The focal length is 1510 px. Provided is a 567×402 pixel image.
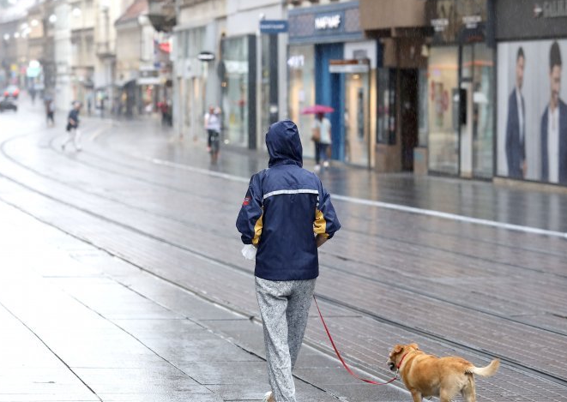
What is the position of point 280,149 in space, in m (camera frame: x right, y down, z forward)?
(-0.02, -0.29, 8.56)

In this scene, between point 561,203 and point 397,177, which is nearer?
point 561,203

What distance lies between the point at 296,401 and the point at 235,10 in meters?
45.8

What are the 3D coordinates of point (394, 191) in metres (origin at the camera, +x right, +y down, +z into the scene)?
(2.25, -0.19, 30.76)

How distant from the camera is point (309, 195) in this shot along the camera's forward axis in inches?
337

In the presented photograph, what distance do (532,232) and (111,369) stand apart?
1190 cm

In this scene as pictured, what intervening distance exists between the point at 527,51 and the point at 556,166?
2.56 m

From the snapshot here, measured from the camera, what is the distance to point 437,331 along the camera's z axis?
12370 mm

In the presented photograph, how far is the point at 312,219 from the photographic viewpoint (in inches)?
340

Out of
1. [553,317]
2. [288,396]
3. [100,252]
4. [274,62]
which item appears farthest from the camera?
[274,62]

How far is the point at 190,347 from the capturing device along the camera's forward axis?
36.8 feet

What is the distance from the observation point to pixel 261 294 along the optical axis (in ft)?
28.1

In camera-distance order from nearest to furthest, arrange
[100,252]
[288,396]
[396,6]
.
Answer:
[288,396] < [100,252] < [396,6]

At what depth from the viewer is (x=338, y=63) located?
39740mm

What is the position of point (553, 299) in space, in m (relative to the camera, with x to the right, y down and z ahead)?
(2.57, 0.94, 14.36)

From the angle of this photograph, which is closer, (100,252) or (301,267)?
(301,267)

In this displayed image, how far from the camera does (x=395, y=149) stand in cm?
3783

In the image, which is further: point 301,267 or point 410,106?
point 410,106

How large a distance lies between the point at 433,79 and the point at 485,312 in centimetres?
2260

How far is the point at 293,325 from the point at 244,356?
2263 millimetres

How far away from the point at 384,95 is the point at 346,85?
11.4 ft

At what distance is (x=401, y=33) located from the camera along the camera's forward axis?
35.9 m

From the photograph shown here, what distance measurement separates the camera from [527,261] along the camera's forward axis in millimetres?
17668
